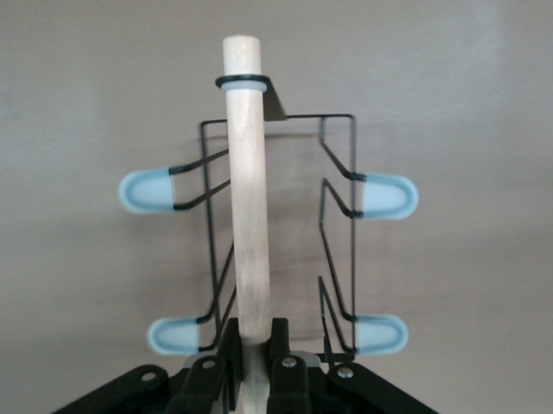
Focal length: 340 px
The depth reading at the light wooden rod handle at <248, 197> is twelve centimetres.
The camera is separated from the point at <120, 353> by thirty-nine centimetres.
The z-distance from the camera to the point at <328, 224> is thirty-seven centimetres.
